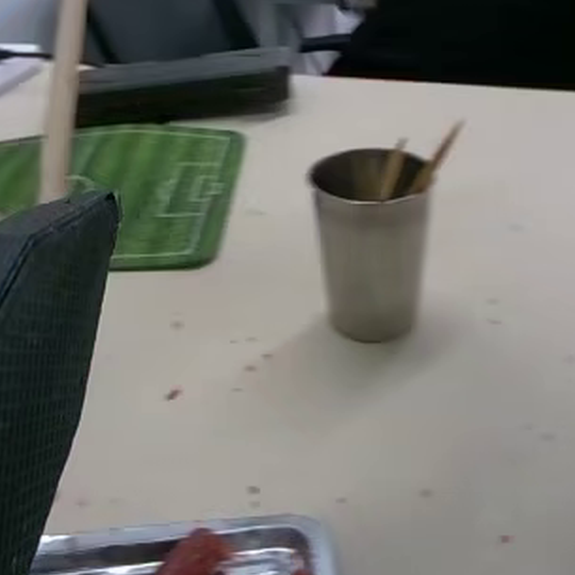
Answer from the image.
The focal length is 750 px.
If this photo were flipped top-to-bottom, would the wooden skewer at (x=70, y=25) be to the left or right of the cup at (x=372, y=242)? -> Left
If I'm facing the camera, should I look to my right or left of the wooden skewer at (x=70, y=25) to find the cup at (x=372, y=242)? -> Left
